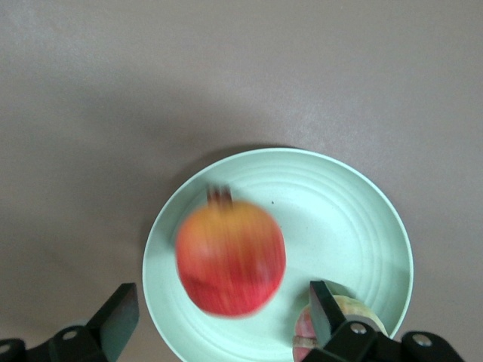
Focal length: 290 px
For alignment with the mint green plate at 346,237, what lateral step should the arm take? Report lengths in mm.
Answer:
Maybe 99 millimetres right.
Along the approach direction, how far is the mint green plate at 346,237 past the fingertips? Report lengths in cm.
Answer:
About 8.4 centimetres along the axis.
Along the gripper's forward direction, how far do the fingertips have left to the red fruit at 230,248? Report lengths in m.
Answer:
0.009 metres in the pointing direction.
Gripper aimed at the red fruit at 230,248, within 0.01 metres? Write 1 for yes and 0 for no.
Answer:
0
